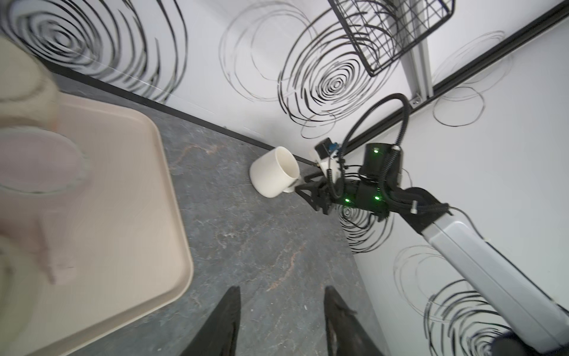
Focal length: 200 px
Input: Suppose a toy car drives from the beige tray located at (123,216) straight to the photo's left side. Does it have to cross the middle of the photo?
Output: no
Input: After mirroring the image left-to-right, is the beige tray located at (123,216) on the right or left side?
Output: right
